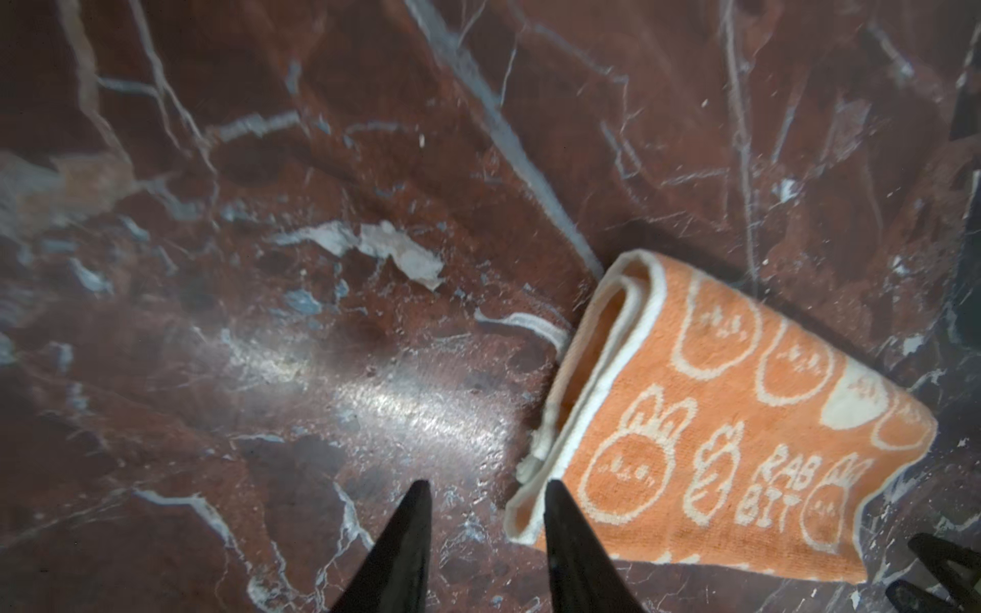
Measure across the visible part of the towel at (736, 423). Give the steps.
Real size ≈ 13.0 cm
Edges: (673, 562), (785, 318)
Size in pixels = √((785 − 673)² + (562 − 318)²) = 268 px
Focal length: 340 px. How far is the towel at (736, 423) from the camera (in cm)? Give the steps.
Depth = focal length × real size / size in pixels = 340 × 13.0 / 268 = 16.5 cm
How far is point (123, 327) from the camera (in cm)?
10.5
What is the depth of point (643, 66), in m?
0.131
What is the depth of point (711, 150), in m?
0.149
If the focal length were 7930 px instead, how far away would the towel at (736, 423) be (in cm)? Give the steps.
Depth = focal length × real size / size in pixels = 7930 × 13.0 / 268 = 384.7 cm
